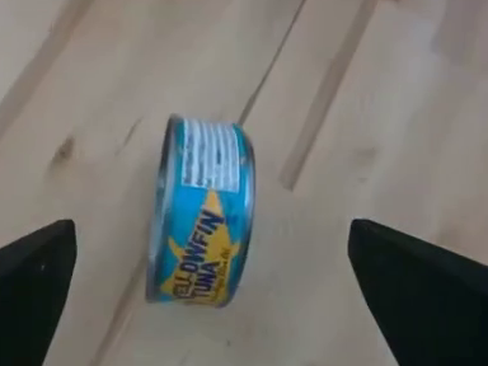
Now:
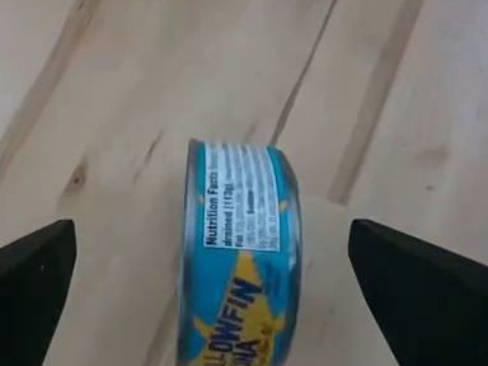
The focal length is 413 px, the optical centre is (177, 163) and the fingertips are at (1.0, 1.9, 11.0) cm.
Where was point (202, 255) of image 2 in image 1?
[179, 193]
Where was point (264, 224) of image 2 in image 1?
[228, 173]
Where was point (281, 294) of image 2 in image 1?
[238, 226]
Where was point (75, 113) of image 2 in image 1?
[64, 96]
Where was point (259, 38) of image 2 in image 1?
[230, 45]
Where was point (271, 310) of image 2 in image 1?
[230, 237]
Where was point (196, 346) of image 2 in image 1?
[169, 267]
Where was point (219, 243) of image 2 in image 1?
[193, 183]
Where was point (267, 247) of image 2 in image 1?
[229, 189]
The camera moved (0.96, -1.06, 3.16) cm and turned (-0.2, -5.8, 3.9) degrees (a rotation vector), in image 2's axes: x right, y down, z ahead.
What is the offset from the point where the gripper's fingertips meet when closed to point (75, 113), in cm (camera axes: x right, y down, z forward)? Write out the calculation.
Match in image 1: (64, 96)
Lens distortion: small
Corrected for the turn = (64, 96) rotated by (0.2, 5.8, -3.9) degrees = (104, 102)
Shift in x = 104 - 75 = 29 px
Pixels from centre = 104 - 177 = -73 px
Depth = (focal length * move right - pixels from centre * move ahead) / shift = (413 * 0.96 - (-73) * 3.16) / 29 = (396.48 - (-230.68)) / 29 = 627.16 / 29 = 21.6 cm
Right of the camera = (x - centre x) * depth / focal length = (75 - 177) * 21.6 / 413 = -5.3 cm
Down from the camera = (y - centre y) * depth / focal length = (113 - 163) * 21.6 / 413 = -2.6 cm
Offset = (right, down, depth) - fingertips = (-5.3, -2.6, 21.6) - (1.0, 1.9, 11.0) = (-6.3, -4.5, 10.6) cm
Would the fingertips close on that exact spot? no
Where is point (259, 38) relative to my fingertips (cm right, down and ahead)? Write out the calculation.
Match in image 1: (230, 45)
Lens distortion: small
Corrected for the turn = (230, 45) rotated by (0.2, 5.8, -3.9) degrees = (265, 37)
Shift in x = 265 - 259 = 6 px, too small to triangulate
Depth: about 22.6 cm
Right of the camera = (x - centre x) * depth / focal length = (259 - 177) * 22.6 / 413 = 4.5 cm
Down from the camera = (y - centre y) * depth / focal length = (38 - 163) * 22.6 / 413 = -6.8 cm
Offset = (right, down, depth) - fingertips = (4.5, -6.8, 22.6) - (1.0, 1.9, 11.0) = (3.5, -8.7, 11.6) cm
Would the fingertips close on that exact spot? no
